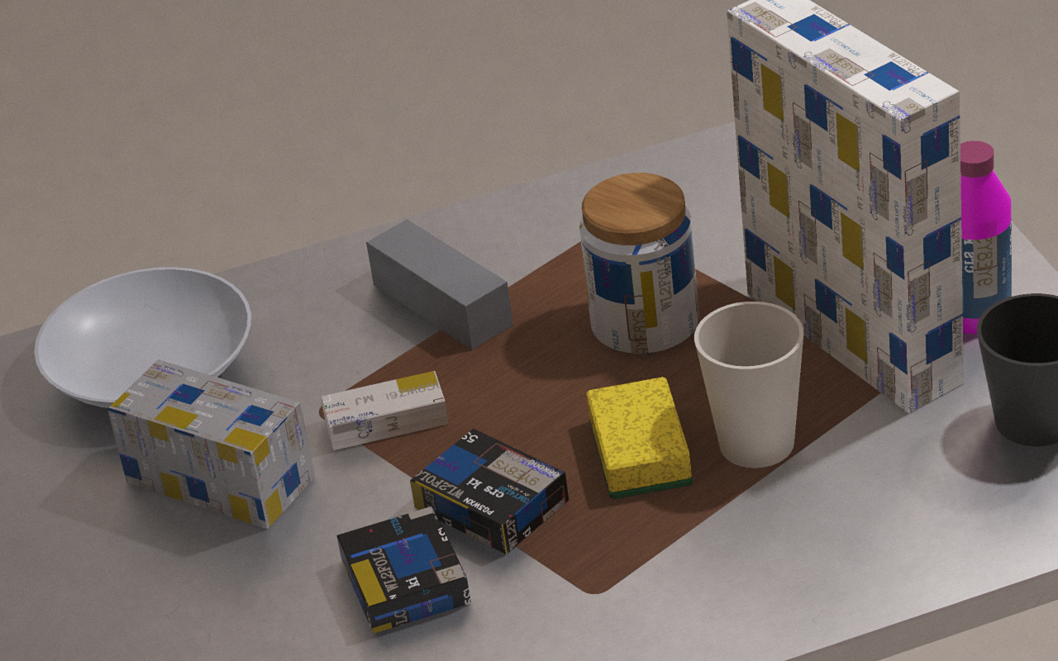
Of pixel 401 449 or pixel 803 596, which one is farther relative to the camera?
pixel 401 449

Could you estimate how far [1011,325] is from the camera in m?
2.06

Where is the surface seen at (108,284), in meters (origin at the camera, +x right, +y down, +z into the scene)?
(-0.344, -0.038, 2.281)

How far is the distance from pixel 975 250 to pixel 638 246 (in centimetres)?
25.6

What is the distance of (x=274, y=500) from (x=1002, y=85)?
1.98 meters

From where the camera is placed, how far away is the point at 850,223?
2.05 metres

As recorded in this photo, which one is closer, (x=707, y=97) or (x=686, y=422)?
(x=686, y=422)

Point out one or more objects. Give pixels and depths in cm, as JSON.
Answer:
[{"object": "sponge", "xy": [639, 438], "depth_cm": 205.8}]

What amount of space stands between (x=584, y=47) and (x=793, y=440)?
1.99m

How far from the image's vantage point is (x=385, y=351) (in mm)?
2225

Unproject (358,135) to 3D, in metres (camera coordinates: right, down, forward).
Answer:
(-0.237, -0.272, 3.874)

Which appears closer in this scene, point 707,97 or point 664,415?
point 664,415

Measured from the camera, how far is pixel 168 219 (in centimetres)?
376.0

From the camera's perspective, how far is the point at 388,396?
2.14m

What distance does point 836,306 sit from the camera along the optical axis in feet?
6.96

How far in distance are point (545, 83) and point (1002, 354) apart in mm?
1922

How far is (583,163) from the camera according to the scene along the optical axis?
3.76 m

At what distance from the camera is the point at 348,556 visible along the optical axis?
2.00 m
